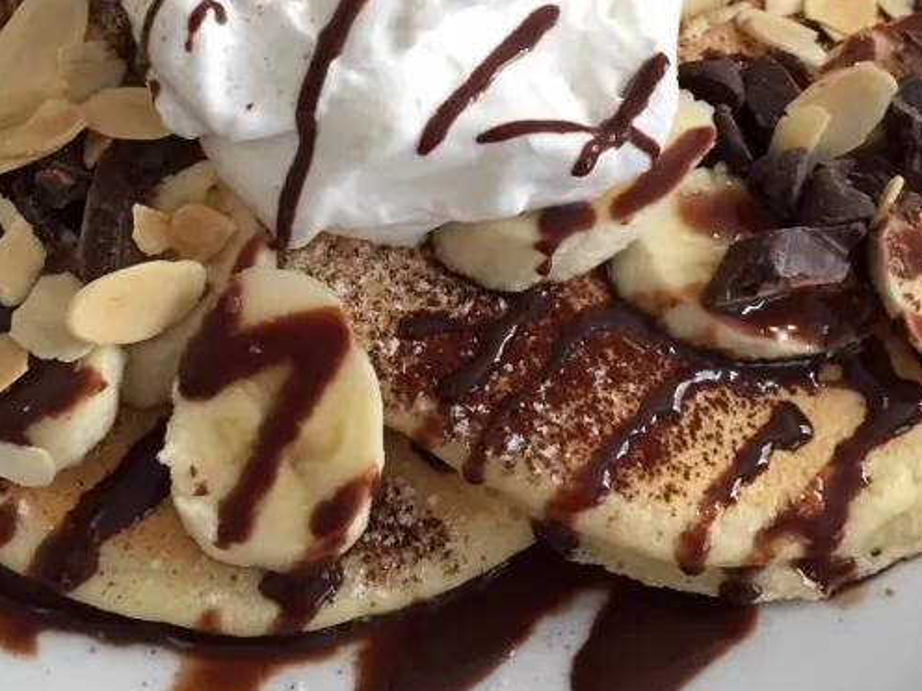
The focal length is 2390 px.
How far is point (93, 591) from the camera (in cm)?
38.7
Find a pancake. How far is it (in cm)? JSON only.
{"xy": [123, 469], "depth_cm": 39.9}
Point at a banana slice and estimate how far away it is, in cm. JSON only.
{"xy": [274, 428], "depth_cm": 38.5}
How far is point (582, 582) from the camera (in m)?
0.40
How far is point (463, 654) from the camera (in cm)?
38.6
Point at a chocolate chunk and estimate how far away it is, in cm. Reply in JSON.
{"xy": [776, 268], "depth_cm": 39.0}
